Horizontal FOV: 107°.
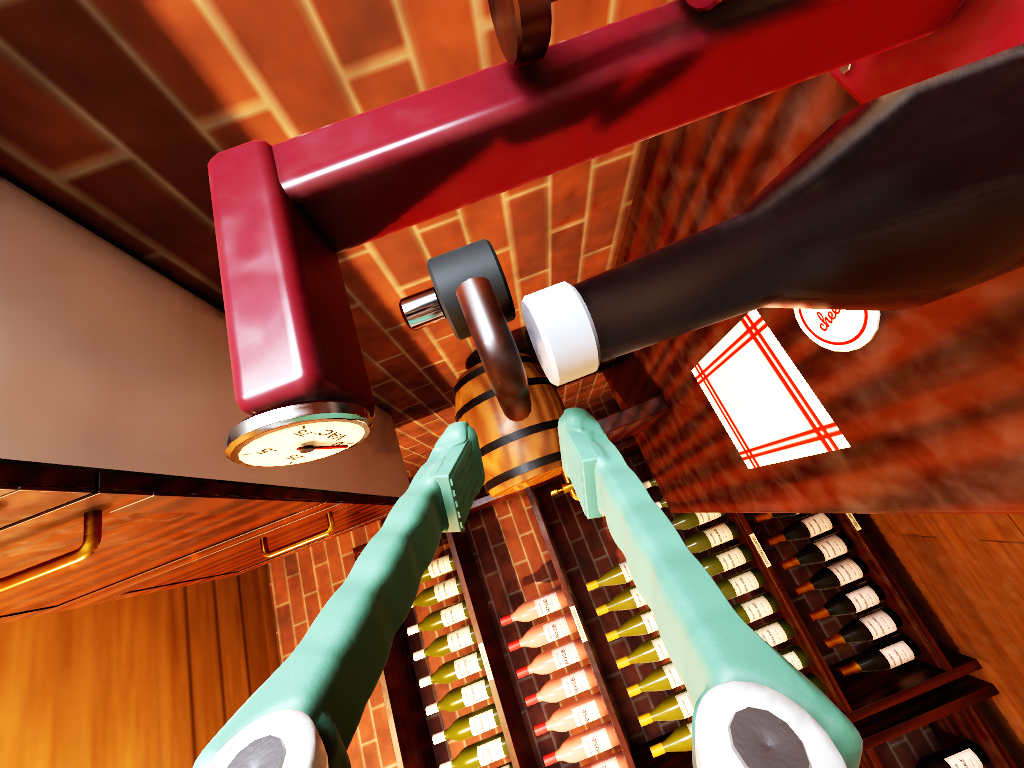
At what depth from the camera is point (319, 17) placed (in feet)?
1.126

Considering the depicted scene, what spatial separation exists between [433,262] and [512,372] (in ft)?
0.225

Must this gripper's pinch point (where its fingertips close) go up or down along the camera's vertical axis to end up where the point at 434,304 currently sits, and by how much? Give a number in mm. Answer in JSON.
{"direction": "up", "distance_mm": 66}

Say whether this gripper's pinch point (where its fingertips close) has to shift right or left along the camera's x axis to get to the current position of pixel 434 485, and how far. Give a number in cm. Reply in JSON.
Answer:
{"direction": "left", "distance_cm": 3.2}

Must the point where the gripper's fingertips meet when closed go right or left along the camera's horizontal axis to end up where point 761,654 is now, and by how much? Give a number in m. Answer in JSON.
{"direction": "right", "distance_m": 0.039}

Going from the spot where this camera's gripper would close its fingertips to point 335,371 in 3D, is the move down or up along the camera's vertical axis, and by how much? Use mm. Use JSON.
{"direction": "up", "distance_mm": 35}

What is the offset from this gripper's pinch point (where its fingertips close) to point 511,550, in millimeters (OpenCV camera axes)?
(-6, 812, 1741)

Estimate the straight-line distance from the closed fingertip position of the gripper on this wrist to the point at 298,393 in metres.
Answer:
0.094

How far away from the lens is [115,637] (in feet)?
4.135

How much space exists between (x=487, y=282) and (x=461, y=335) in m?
0.039

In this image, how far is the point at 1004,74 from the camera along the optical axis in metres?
0.109

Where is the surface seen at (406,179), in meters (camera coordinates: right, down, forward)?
(-0.054, -0.105, 0.195)

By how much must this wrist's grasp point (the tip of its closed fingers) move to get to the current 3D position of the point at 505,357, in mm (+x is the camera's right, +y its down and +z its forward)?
(-6, -39, -44)

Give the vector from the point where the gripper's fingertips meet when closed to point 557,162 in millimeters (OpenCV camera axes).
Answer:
(22, -157, 44)

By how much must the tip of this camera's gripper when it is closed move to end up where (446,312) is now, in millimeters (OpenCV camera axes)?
(-32, -60, -11)

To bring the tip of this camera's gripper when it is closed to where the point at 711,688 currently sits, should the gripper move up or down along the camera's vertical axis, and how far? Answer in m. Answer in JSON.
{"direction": "down", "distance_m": 0.019}

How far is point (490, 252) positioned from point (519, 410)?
0.069 metres

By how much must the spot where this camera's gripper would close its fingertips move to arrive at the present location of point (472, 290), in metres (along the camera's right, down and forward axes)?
(-0.018, -0.064, -0.037)

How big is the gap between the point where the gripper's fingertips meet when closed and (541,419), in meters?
0.744

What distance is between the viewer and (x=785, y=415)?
0.525 metres
